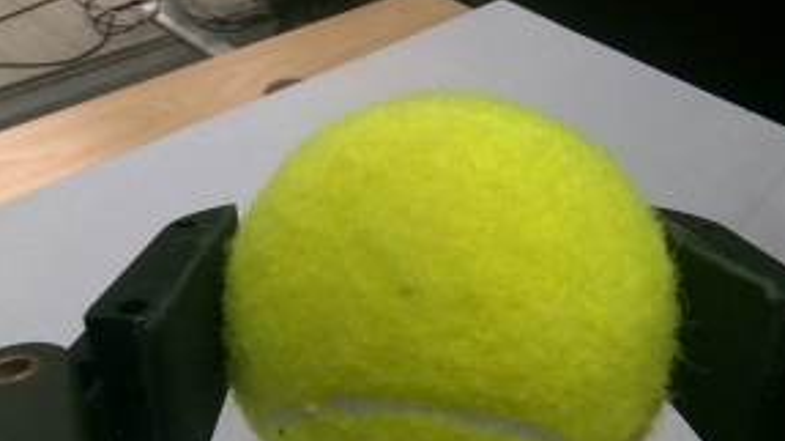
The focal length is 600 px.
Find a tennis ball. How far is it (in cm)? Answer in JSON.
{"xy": [452, 305], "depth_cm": 5.8}
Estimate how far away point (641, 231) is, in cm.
7.0
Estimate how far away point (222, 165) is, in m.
0.359
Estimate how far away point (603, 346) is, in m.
0.062
